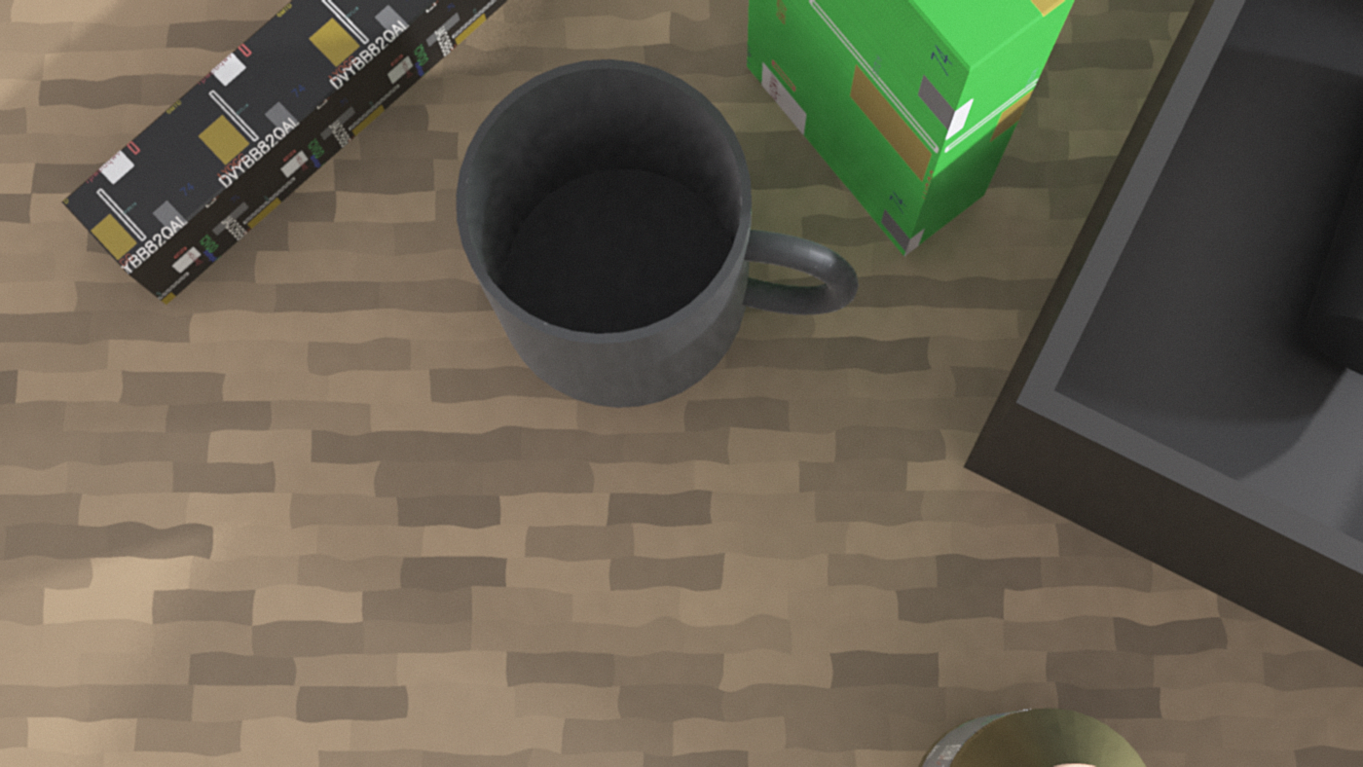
[request] Taking depth into account, what's the distance between the spot at pixel (1095,375) and the mug at (623,233)? Use cm.
[reply] About 17.4 centimeters, straight-line.
[request] What depth would a depth sensor at the camera report for the spot at pixel (1335,521)? Use cm.
[reply] Its depth is about 63.0 centimeters.
[request] How far is the spot at pixel (1335,521) away from the spot at pixel (949,601)? Use cm.
[reply] ~13.5 centimeters
